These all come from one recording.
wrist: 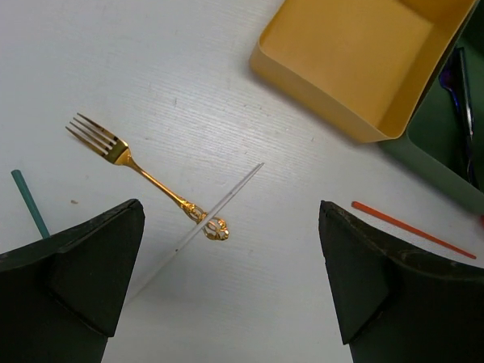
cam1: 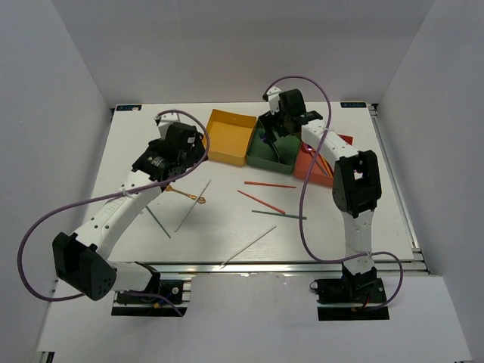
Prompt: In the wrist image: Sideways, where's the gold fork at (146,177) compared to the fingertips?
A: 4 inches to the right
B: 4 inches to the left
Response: B

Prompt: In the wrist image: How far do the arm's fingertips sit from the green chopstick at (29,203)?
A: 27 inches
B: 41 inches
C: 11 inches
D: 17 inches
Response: C

